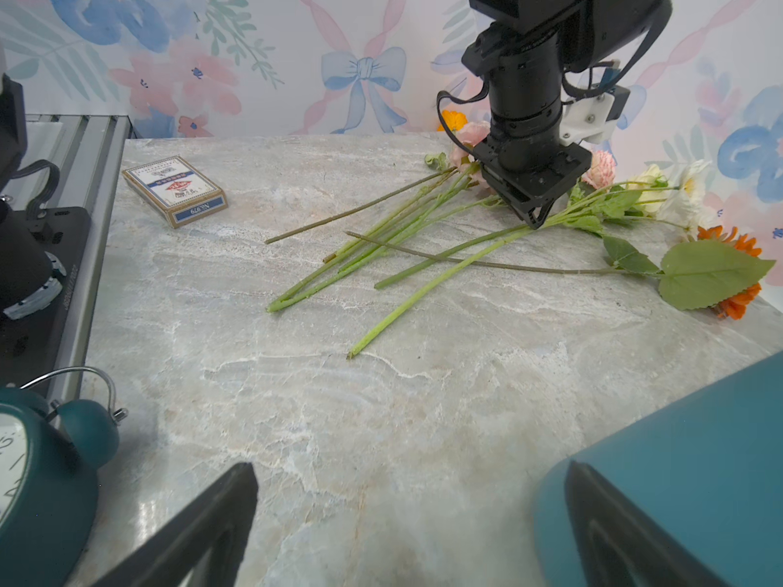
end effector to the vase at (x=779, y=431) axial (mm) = 6
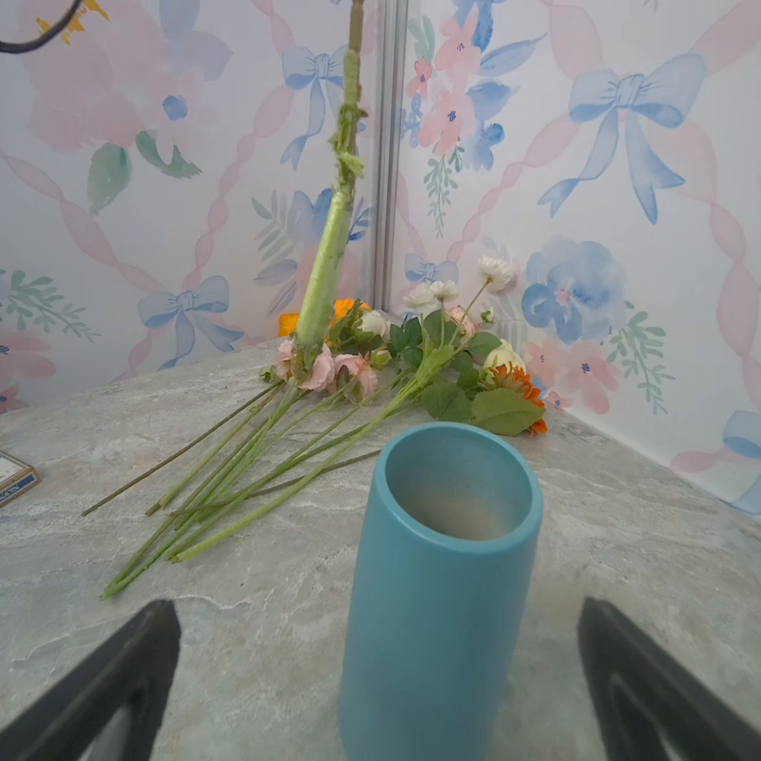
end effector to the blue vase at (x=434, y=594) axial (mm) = 50
